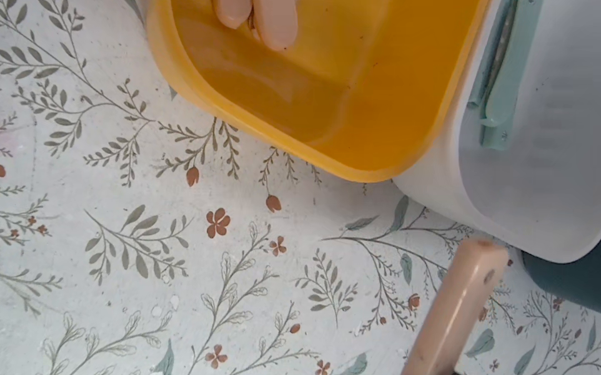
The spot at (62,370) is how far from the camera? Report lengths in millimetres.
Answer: 205
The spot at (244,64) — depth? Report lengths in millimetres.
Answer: 243
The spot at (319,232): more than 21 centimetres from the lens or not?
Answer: Yes.
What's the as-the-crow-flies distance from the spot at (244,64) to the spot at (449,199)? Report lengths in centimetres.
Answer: 14.0
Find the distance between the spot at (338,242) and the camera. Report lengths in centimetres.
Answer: 29.3
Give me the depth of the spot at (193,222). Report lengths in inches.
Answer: 9.3
